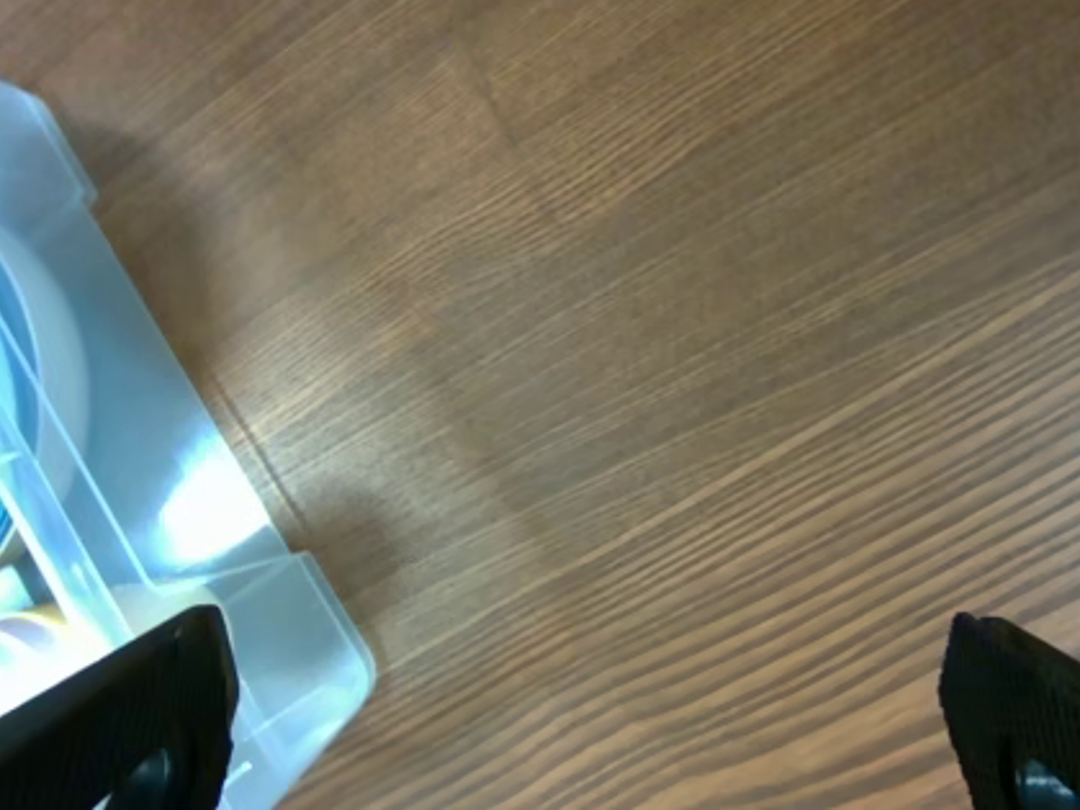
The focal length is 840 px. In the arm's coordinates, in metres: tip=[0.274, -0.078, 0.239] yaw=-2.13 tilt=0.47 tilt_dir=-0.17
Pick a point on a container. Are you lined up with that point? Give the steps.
Container: at (145, 538)
Where the gripper would land: (726, 432)
Offset right in the image ~ -0.199 m
Offset up in the image ~ -0.034 m
Image right, in the arm's axes = (cos(yaw), sin(yaw)) = (cos(-2.13), sin(-2.13)) = (-0.531, -0.848)
Image up, in the arm's axes = (-sin(yaw), cos(yaw)) = (0.848, -0.531)
Move = offset right * image right + offset up * image up = -0.199 * (-0.531, -0.848) + (-0.034) * (0.848, -0.531) = (0.077, 0.187) m
Goal = tip + move = (0.274, -0.078) + (0.077, 0.187) = (0.351, 0.109) m
Distance to move = sqrt(0.077**2 + 0.187**2) = 0.202 m
Lined up (within 0.02 m)? 0.202 >= 0.02, so no
